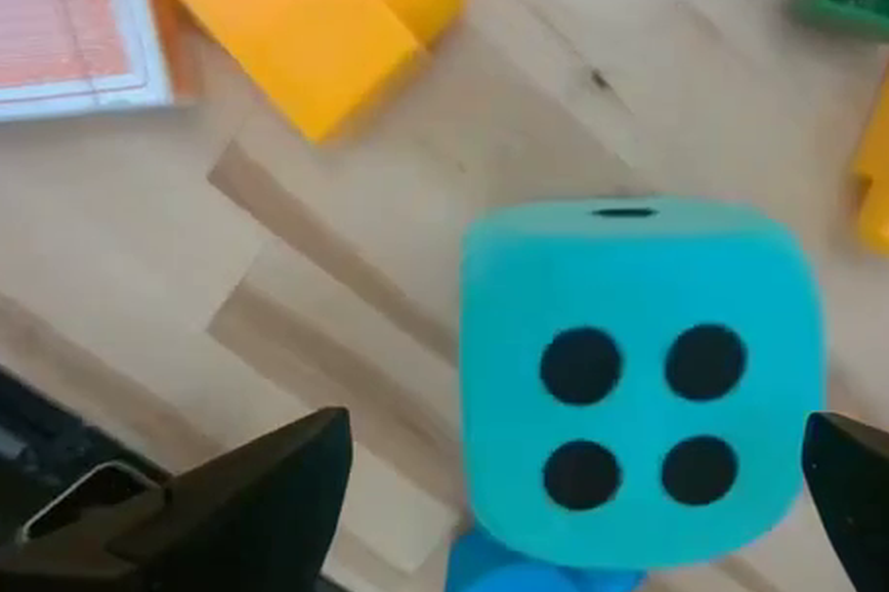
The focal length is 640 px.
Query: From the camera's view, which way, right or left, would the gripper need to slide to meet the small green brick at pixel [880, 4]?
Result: right
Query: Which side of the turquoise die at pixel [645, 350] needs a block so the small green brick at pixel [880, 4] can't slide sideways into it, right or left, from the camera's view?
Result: right
